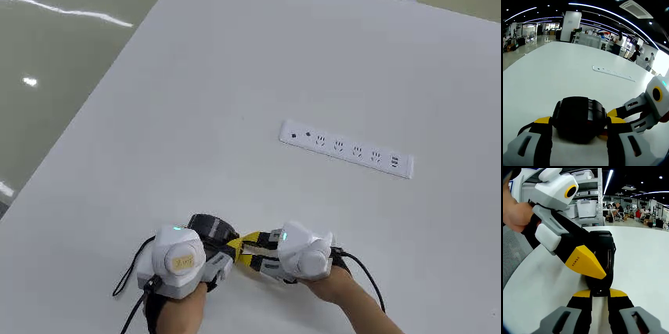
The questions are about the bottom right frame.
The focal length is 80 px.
- Please estimate how far the spot at pixel (630, 248) lies from the case at (601, 253). (Unit: centimeters)
- Roughly 17.1 cm.
- Would you say the case at (601, 253) lies more than 5.9 cm from where the camera is?
- Yes.
- Could you work out the distance between the spot at pixel (635, 241) and the spot at pixel (611, 295) in centimeters?
- Roughly 25.9 cm.
- Tell me the distance from the viewpoint to the spot at pixel (574, 216). (Unit: centimeters)
- Roughly 115.9 cm.
- What is the direct line distance between the spot at pixel (609, 270) and the spot at pixel (574, 216) in centimeters?
- Roughly 122.8 cm.
